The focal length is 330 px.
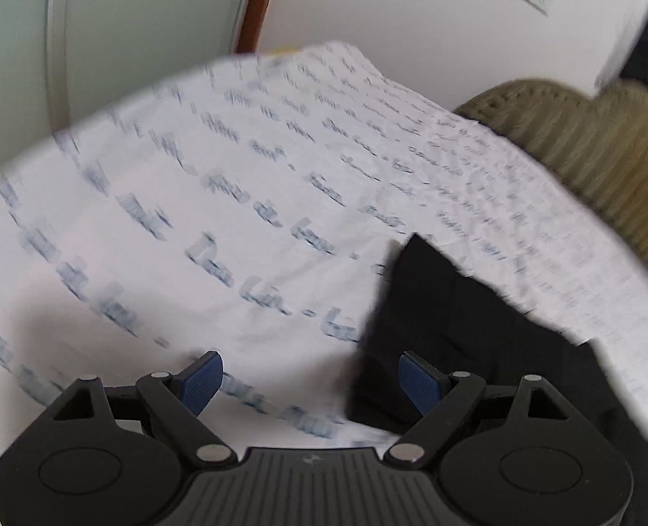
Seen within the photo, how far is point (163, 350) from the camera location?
15.9 cm

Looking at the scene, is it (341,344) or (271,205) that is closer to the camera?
(341,344)

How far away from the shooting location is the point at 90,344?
0.143 m

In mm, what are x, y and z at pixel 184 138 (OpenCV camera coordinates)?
(-124, -113, 263)

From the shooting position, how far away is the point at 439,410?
75mm

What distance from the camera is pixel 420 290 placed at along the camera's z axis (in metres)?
0.241

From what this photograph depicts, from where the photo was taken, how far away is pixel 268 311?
201mm

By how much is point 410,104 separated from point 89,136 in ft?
1.777

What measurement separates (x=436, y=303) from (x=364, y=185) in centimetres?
14.5

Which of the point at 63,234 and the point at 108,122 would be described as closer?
the point at 63,234

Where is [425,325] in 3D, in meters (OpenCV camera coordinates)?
(0.072, 0.044, 0.224)

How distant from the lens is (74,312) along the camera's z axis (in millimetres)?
149

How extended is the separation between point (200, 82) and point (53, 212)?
23.1cm

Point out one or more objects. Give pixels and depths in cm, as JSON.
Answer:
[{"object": "black pants", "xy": [468, 328], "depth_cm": 23.5}, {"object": "printed bedsheet", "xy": [182, 213], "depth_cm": 21.9}]

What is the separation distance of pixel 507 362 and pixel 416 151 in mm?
316

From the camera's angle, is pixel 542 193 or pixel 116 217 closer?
pixel 116 217

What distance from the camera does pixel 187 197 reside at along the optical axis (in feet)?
0.751

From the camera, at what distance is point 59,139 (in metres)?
0.208
